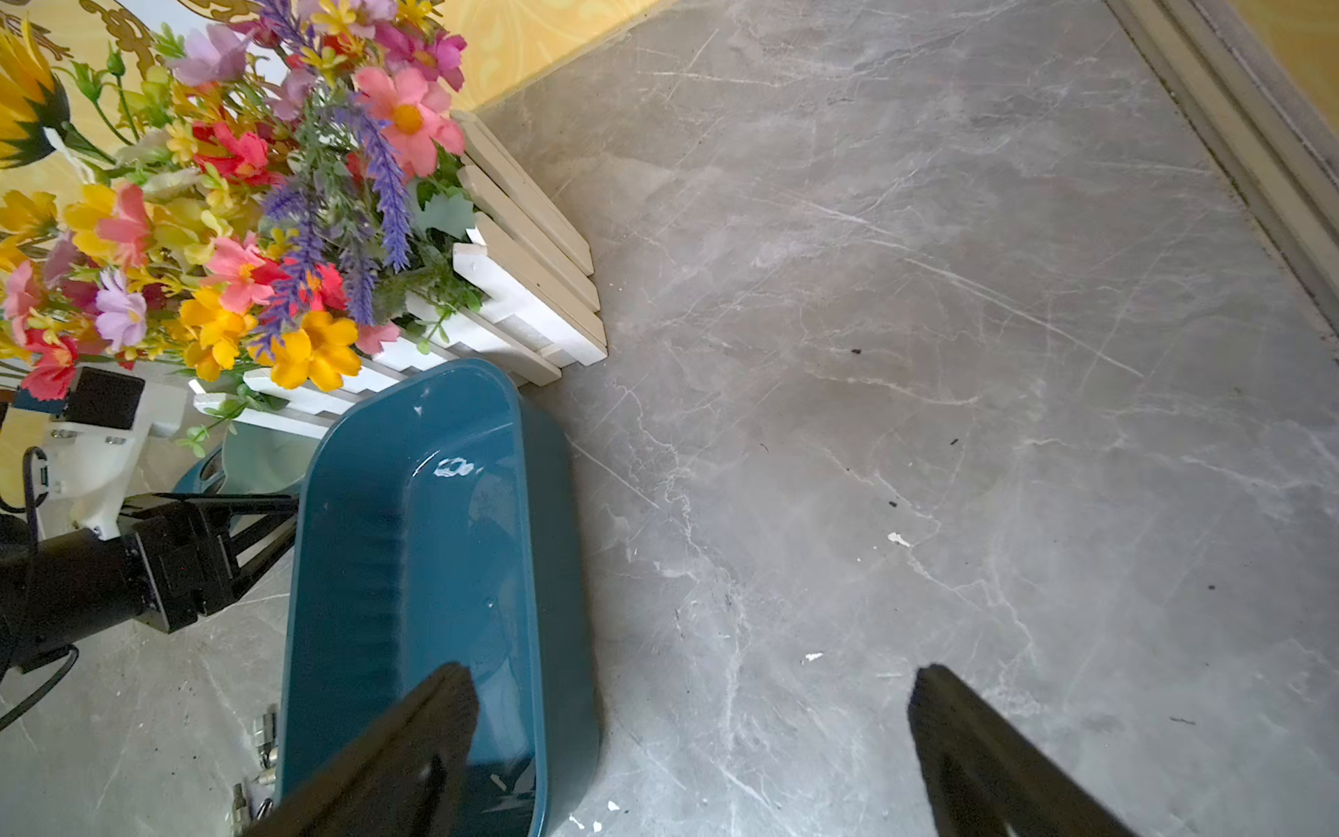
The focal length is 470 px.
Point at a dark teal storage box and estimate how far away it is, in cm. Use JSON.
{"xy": [439, 547], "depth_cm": 32.5}
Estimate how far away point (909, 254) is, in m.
0.268
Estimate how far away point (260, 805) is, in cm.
32.6
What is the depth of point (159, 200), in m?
0.192
